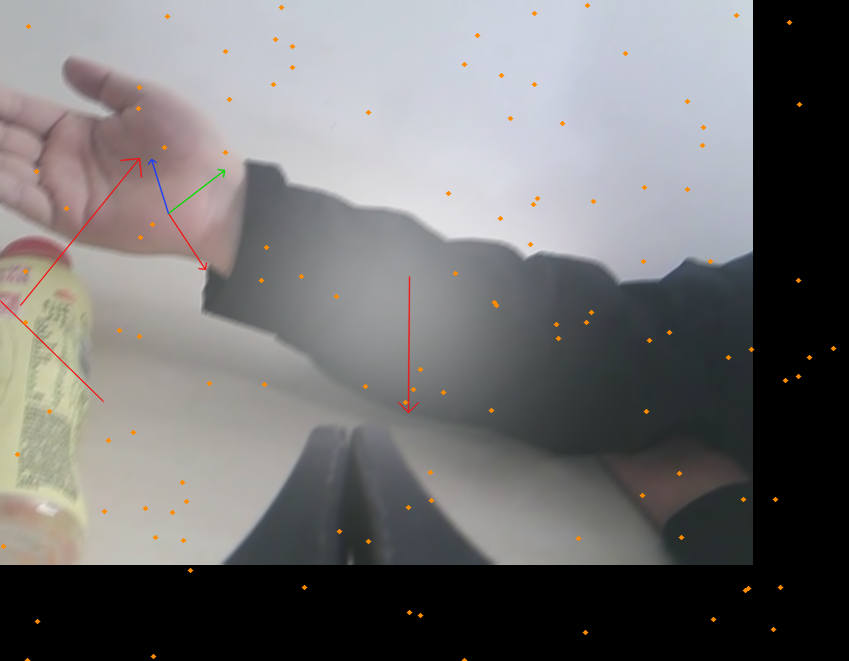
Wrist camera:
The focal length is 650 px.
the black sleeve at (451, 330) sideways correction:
65mm to the right
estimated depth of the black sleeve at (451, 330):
382mm
